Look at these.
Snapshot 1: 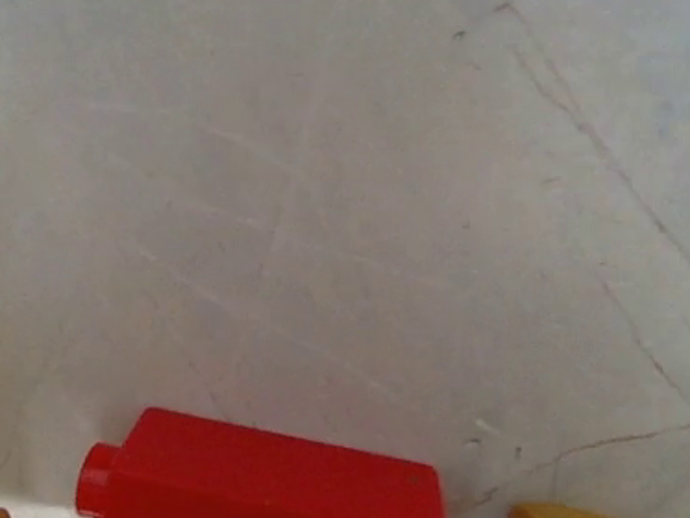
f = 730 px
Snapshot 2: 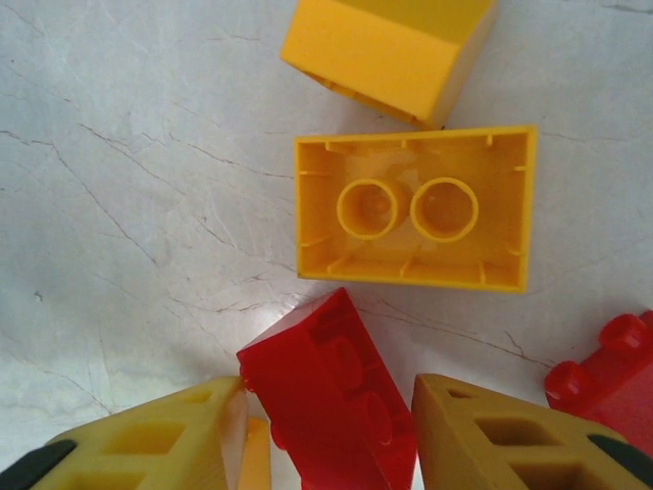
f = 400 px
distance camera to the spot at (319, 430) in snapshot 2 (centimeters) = 8.7
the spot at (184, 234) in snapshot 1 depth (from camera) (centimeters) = 8.6
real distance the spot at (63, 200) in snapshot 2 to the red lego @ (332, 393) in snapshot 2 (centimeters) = 12.4
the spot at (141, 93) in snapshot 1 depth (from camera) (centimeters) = 8.2
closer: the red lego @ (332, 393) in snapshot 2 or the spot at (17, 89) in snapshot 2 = red lego @ (332, 393) in snapshot 2
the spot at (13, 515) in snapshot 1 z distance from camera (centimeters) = 9.8
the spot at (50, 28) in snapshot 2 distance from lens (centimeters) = 13.5
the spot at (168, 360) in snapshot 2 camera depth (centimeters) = 14.1
